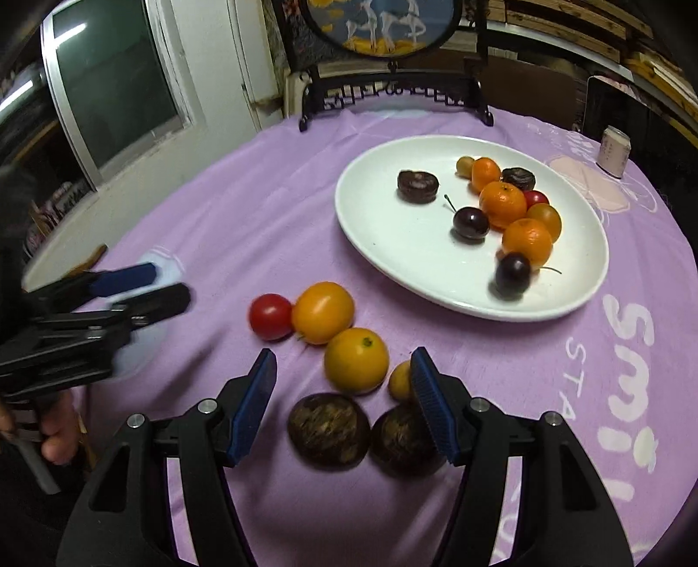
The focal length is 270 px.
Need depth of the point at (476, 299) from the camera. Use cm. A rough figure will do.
Around 17 cm
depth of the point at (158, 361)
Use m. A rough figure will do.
Around 0.17 m
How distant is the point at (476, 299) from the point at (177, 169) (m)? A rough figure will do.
Around 1.34 m
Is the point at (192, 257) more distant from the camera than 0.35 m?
No
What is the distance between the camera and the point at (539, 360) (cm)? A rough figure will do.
Around 14 cm
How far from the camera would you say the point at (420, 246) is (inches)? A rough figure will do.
Around 8 in
